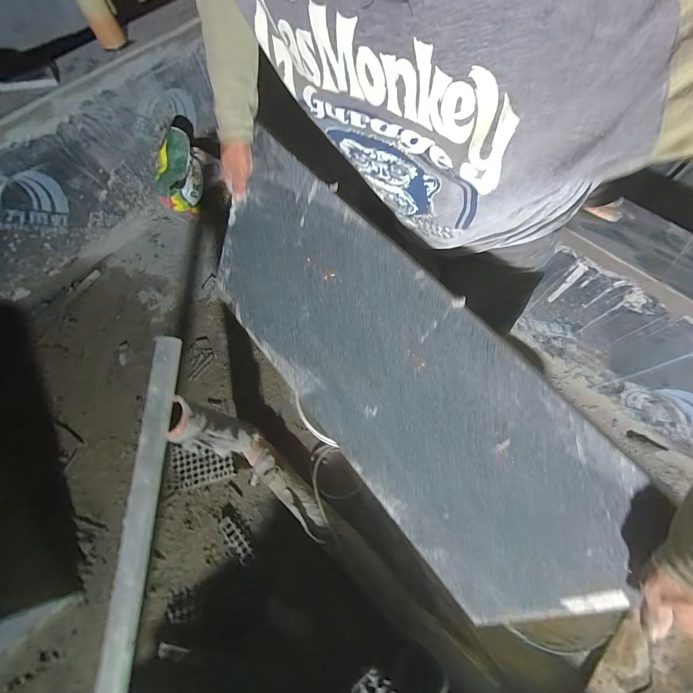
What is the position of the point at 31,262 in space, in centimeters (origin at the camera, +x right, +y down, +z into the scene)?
(-134.8, -36.0, 133.4)

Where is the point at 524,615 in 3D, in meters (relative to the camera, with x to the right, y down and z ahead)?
(0.279, 0.421, 0.487)

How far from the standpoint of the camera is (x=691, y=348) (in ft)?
2.534

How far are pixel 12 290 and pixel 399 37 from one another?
1958 mm

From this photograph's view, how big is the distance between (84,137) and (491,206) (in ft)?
5.259

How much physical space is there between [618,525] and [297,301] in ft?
1.866

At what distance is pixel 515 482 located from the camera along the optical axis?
0.429 meters

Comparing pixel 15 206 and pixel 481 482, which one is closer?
pixel 481 482

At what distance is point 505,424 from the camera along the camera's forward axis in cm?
41.4

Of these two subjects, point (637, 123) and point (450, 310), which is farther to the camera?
point (450, 310)

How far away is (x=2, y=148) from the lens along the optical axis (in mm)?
1030

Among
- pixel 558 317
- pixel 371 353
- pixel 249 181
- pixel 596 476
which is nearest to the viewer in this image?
pixel 596 476

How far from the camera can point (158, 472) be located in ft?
2.073

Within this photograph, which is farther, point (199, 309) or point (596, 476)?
point (199, 309)

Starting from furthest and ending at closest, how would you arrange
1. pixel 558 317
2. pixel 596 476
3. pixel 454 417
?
pixel 558 317, pixel 454 417, pixel 596 476

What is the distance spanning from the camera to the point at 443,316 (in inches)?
16.82

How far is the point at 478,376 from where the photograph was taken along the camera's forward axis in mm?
421

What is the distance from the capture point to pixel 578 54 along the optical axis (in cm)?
12.2

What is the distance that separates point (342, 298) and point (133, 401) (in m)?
1.209

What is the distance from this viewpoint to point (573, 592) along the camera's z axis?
42.0 centimetres

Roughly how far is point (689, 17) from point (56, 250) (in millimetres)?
1932

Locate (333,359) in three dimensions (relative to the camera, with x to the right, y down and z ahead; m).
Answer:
(-0.025, 0.025, 0.596)

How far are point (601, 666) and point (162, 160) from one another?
2.360 meters
